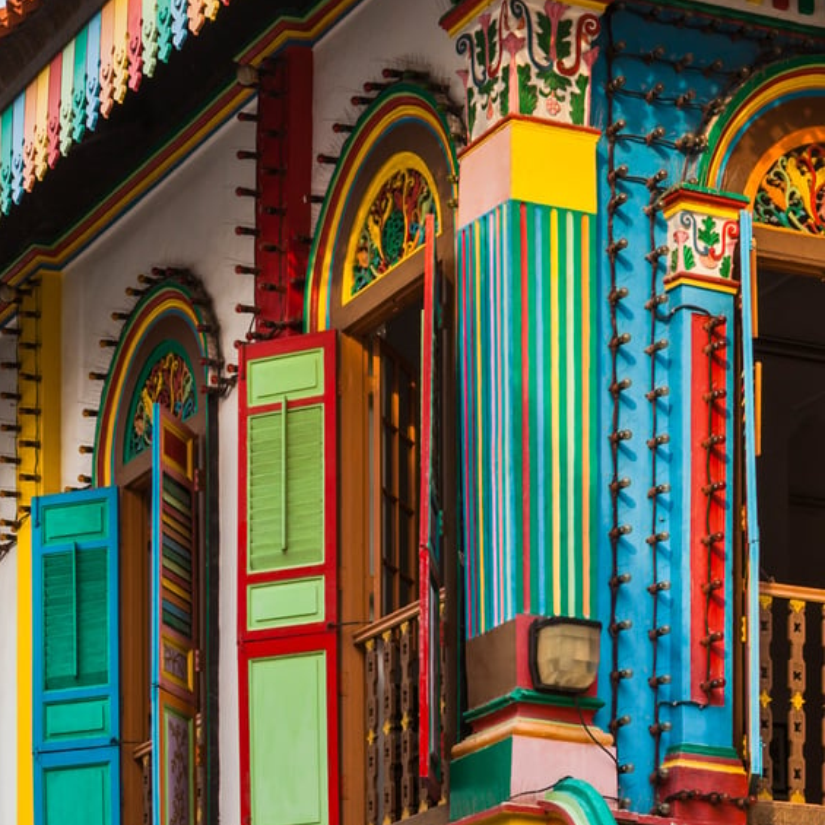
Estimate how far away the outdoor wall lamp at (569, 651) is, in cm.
1014.8
